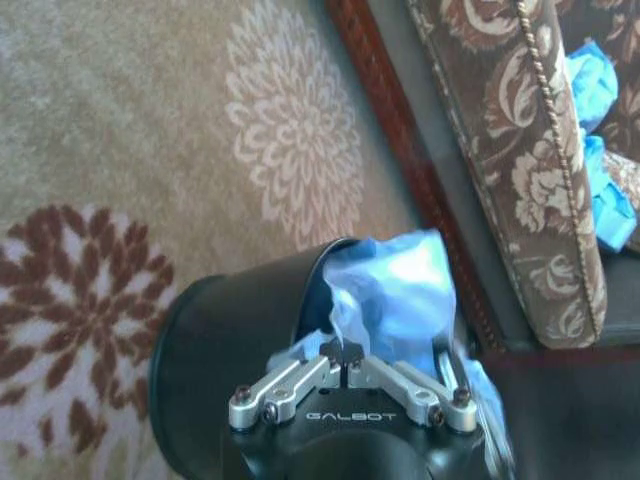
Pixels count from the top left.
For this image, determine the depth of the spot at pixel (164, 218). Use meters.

0.465m

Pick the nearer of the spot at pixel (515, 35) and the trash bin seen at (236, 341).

The trash bin seen at (236, 341)

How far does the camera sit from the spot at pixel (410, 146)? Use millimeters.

855mm

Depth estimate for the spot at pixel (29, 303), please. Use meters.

0.342m

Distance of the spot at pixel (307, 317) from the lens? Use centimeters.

29.1cm

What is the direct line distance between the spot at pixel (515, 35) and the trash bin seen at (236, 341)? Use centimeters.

63.4cm

